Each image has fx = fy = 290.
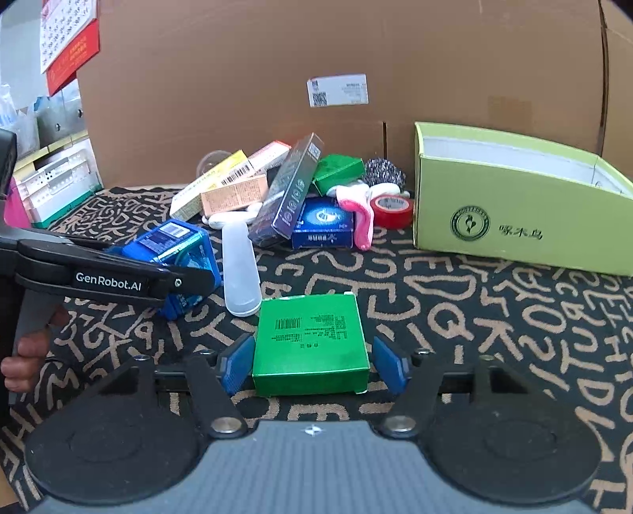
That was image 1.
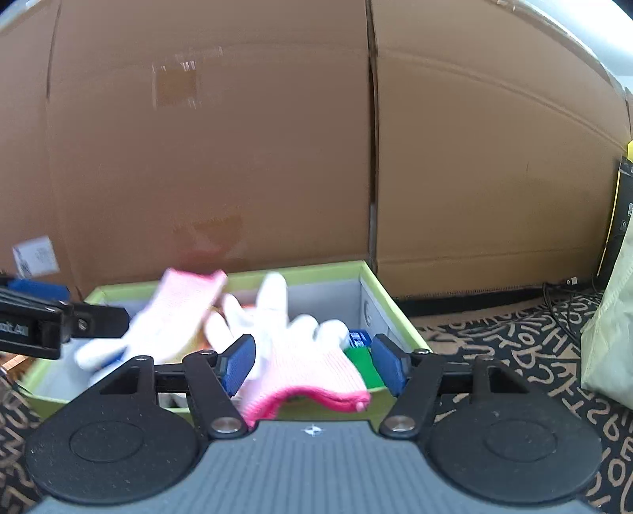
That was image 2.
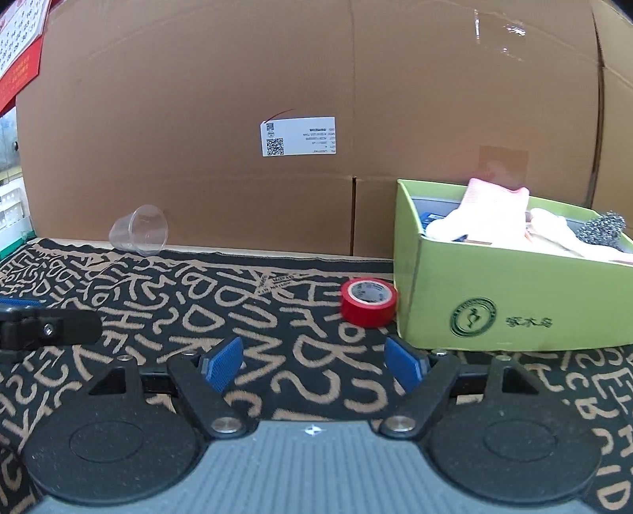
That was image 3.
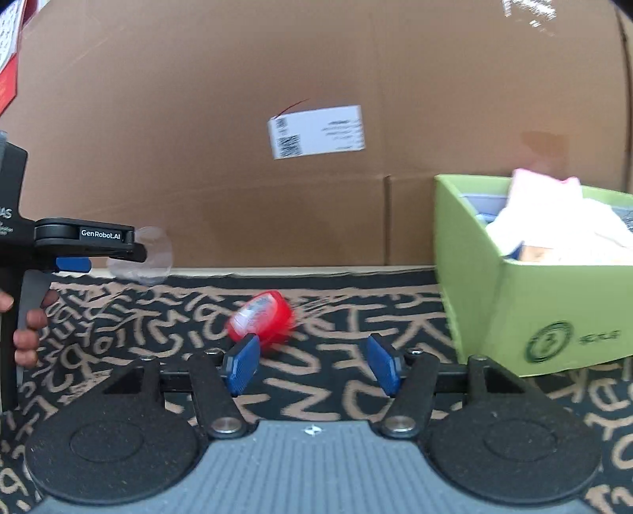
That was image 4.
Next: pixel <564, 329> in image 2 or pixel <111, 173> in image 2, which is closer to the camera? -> pixel <111, 173> in image 2
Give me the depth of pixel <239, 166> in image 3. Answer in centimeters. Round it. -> 33 cm
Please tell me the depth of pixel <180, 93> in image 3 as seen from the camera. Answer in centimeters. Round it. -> 29 cm
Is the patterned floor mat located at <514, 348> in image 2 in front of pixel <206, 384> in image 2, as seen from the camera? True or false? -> false
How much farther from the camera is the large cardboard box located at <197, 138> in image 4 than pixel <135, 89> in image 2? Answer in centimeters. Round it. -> 7 cm
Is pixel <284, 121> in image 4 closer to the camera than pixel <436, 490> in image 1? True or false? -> false
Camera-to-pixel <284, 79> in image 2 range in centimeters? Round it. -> 25 cm
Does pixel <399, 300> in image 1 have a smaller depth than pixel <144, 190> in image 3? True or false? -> true
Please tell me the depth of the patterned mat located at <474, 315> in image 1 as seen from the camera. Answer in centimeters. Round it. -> 20 cm
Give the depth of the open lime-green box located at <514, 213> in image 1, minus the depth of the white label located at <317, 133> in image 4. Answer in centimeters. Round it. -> -6 cm
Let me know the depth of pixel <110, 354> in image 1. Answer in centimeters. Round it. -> 19 cm
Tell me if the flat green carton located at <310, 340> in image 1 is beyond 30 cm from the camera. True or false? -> false
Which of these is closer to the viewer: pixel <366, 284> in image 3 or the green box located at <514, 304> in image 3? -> the green box located at <514, 304> in image 3
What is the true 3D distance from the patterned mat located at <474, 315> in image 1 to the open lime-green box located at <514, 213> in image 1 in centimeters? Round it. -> 10 cm
